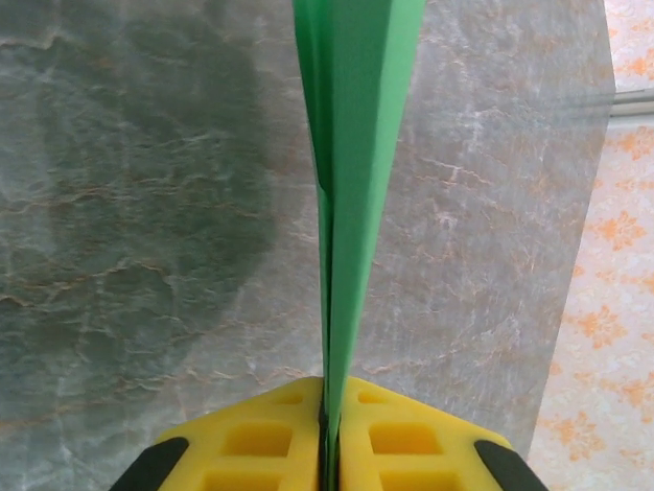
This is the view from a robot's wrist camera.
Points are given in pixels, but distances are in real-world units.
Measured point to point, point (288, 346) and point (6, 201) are eleven centimetres apart.
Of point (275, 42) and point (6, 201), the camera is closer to point (6, 201).
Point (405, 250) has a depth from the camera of twenty-two centimetres.
